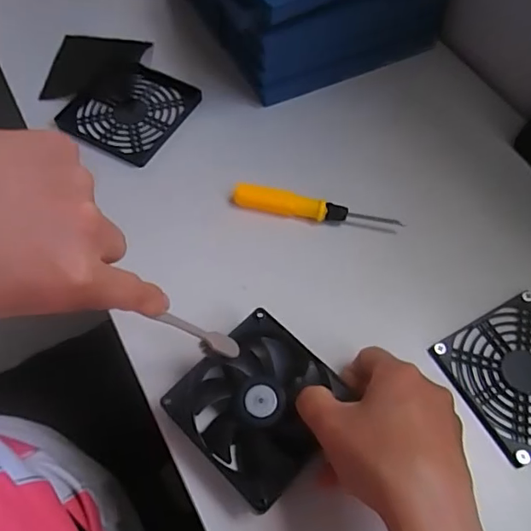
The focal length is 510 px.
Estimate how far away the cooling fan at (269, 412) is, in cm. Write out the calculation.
Edges: (208, 459), (314, 354)
Actual size across the line of sight ≈ 9.7 cm
Size in pixels = √((314 - 208)² + (459 - 354)²) = 149 px
Depth = focal length · actual size / size in pixels = 510 · 9.7 / 149 = 33.2 cm
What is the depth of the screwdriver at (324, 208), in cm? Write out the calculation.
Edges: (232, 192), (402, 226)
Actual size across the line of sight ≈ 13.8 cm
Size in pixels = √((402 - 232)² + (226 - 192)²) = 173 px
Depth = focal length · actual size / size in pixels = 510 · 13.8 / 173 = 40.7 cm
